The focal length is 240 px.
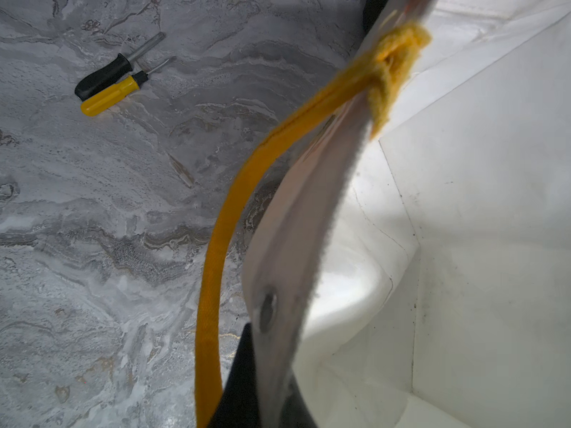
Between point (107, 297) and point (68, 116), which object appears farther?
point (68, 116)

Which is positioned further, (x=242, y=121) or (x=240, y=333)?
(x=242, y=121)

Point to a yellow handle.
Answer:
(219, 259)

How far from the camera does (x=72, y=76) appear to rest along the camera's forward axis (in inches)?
11.20

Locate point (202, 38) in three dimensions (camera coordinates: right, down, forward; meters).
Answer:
(-0.124, -0.244, 0.336)

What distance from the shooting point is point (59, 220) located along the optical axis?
0.255 m

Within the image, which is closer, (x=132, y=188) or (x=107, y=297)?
(x=107, y=297)

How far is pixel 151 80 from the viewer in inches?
12.11

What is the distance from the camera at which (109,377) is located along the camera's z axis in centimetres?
24.3

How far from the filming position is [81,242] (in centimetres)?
25.7

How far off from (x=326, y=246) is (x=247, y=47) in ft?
1.247

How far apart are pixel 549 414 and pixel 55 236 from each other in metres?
0.487

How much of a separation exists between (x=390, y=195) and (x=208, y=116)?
255 mm

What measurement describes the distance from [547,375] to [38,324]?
0.476m

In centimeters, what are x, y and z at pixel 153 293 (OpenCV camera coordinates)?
(-15.3, 8.4, 26.6)

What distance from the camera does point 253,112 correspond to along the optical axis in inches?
13.12

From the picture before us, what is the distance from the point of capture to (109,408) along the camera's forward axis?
0.239 meters

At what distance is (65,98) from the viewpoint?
27.8 centimetres
